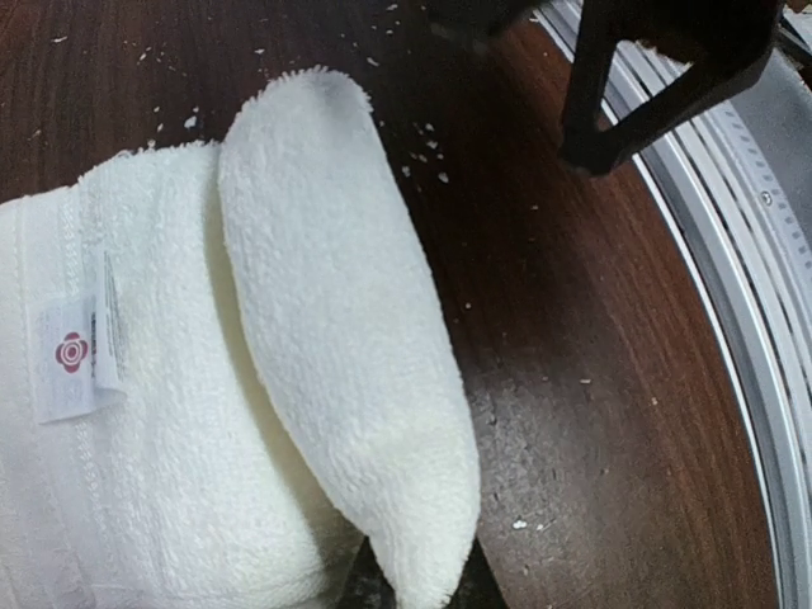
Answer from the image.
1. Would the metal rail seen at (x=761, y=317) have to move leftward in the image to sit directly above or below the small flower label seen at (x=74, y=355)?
yes
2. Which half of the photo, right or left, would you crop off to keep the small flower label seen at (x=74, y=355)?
right
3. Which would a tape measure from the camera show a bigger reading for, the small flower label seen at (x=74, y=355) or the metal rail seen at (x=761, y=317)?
the metal rail
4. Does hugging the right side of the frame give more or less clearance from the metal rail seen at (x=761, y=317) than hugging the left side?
less
